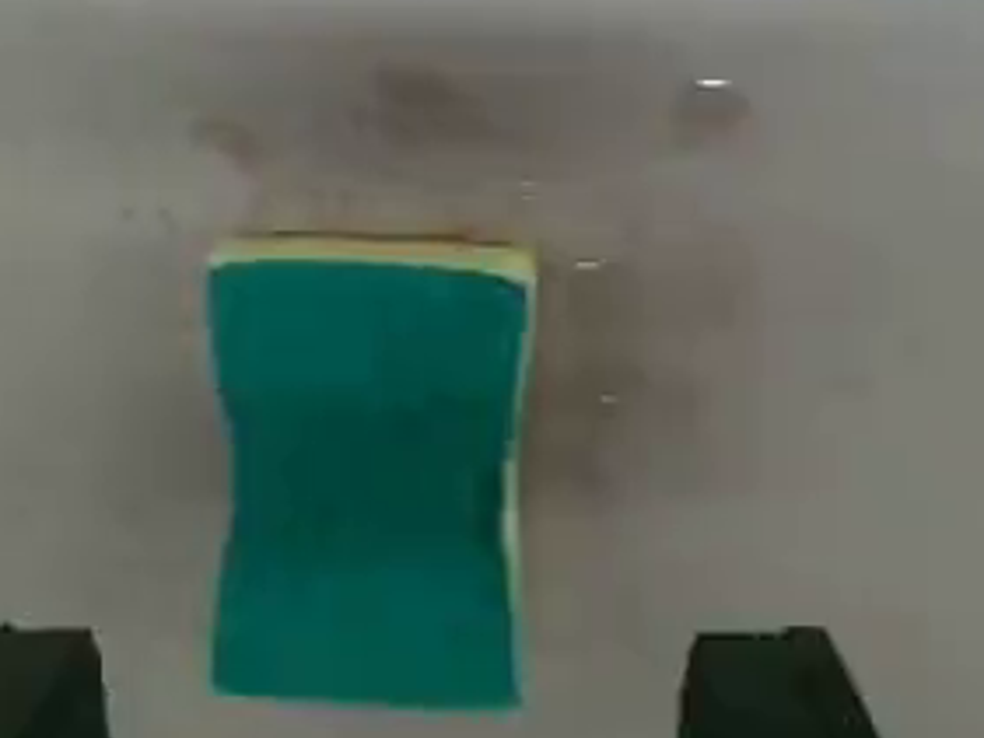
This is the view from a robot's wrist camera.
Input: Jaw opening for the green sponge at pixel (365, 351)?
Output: A gripper closing on the green sponge at pixel (365, 351) needs an opening of about 6.0 centimetres.
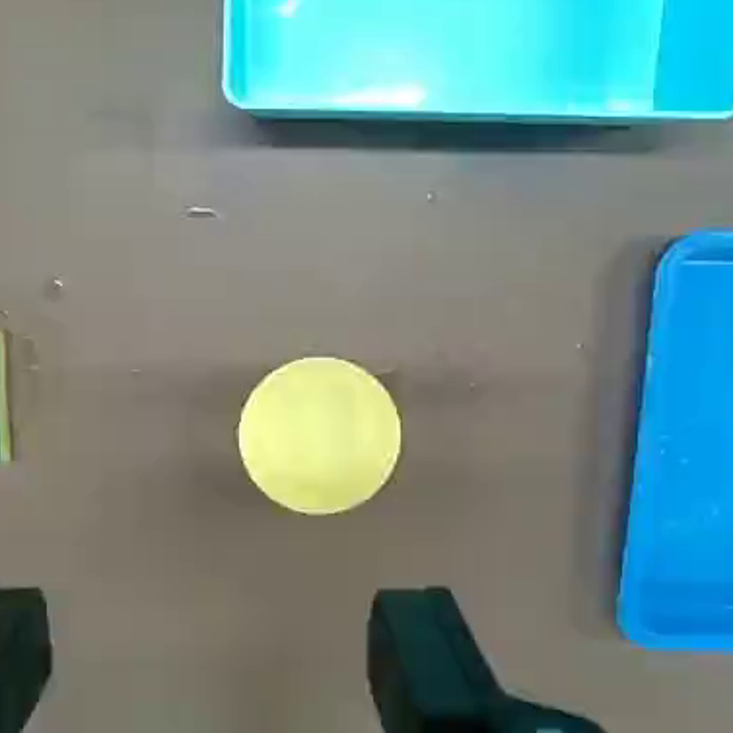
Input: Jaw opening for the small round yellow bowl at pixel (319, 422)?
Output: A gripper closing on the small round yellow bowl at pixel (319, 422) needs an opening of about 11.9 centimetres.
